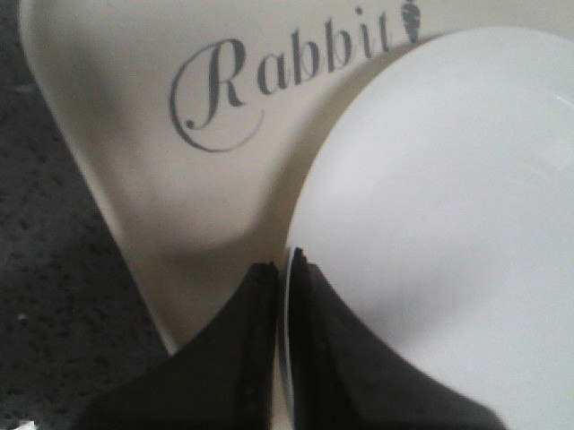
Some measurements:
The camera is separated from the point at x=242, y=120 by 0.138 m.
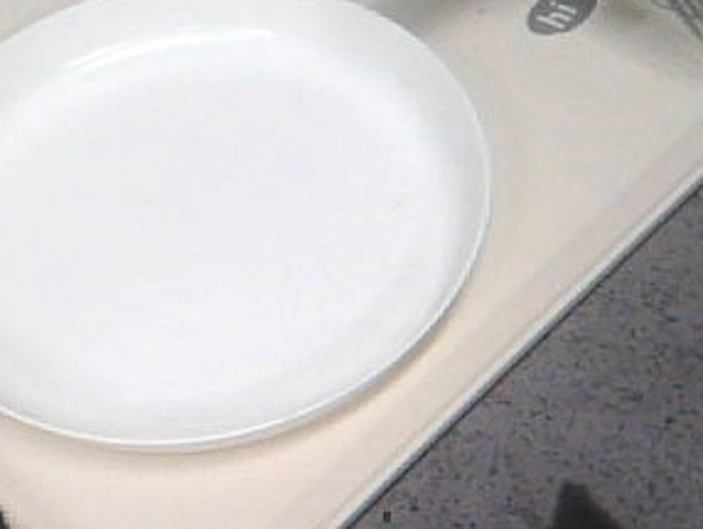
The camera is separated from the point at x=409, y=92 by 0.401 m.
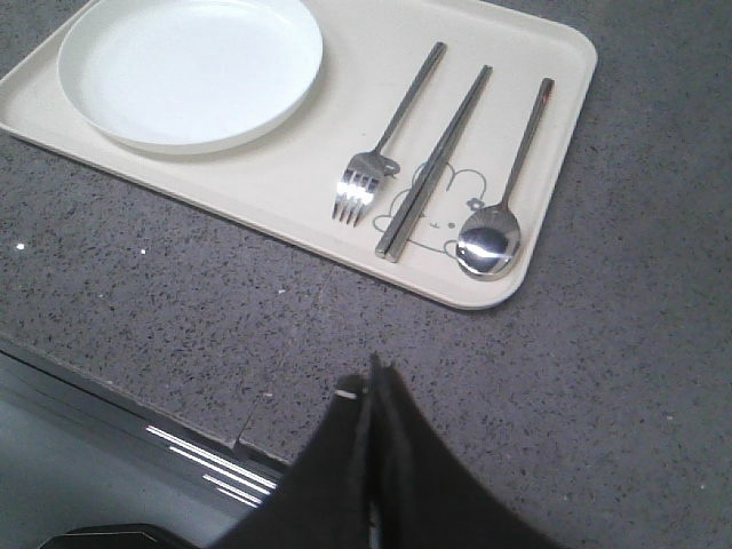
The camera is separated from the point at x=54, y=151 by 0.376 m.
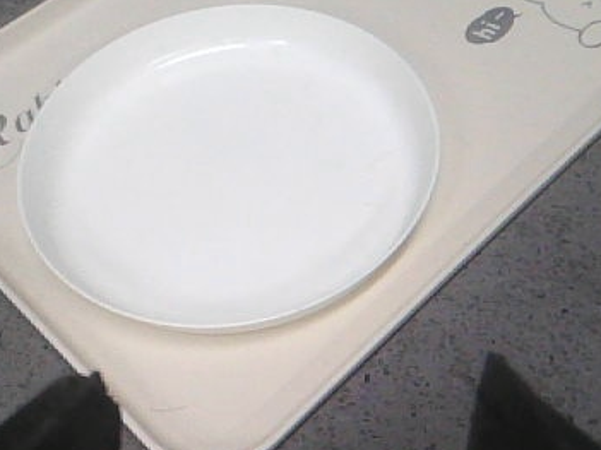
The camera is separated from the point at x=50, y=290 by 0.352 m.
